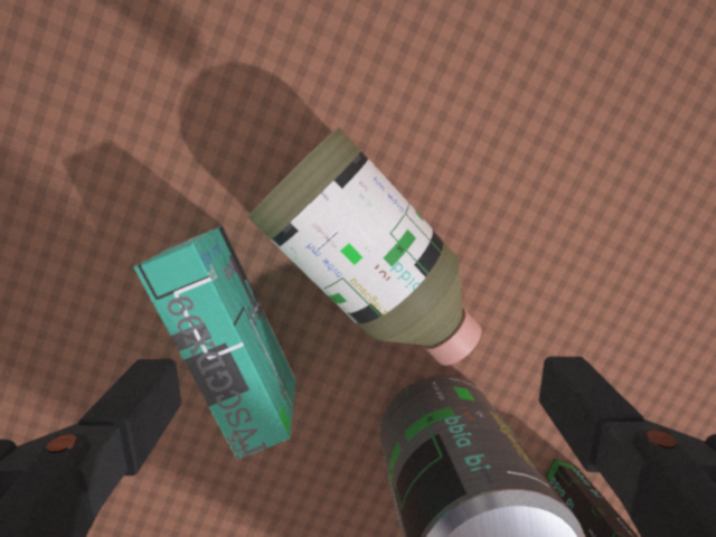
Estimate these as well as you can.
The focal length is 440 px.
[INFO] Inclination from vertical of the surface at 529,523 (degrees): 90 deg
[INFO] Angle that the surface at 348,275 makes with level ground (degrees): 26 deg
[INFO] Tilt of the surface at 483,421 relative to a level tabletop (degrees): 90 deg
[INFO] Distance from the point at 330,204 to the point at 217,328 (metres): 0.074 metres
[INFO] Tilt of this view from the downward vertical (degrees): 13 deg
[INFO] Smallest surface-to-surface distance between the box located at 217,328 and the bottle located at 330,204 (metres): 0.021 metres
